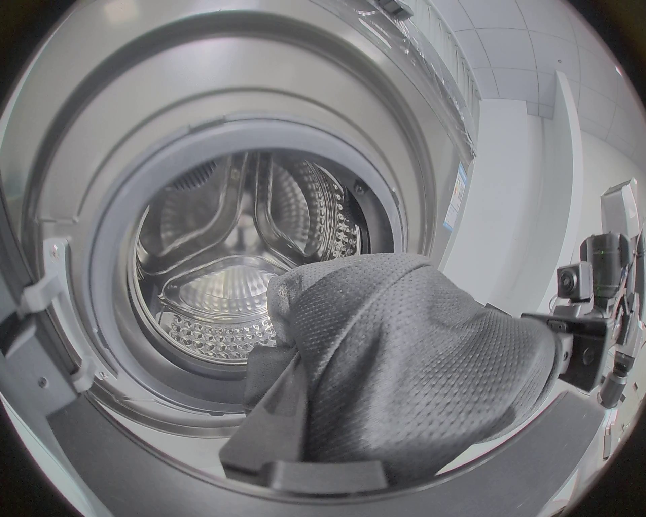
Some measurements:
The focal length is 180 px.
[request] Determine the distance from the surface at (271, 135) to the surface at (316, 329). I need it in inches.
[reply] 4.3 in
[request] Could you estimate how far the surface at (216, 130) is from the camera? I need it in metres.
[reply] 0.071 m
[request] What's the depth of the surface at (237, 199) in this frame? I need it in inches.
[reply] 13.3 in
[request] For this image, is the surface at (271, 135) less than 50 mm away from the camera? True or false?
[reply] False
